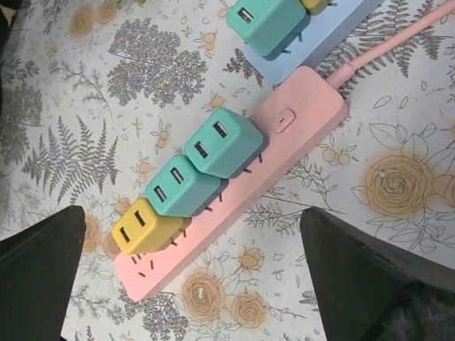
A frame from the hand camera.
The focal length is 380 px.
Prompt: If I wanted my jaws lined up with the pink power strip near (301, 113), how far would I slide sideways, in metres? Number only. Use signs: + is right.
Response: 0.074

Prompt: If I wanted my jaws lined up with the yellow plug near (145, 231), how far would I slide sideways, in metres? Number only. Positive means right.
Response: -0.033

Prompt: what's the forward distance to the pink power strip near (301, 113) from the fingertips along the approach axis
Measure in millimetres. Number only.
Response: 115

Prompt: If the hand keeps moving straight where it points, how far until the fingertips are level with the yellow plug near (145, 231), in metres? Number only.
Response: 0.055

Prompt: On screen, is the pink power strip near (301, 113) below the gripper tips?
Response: no

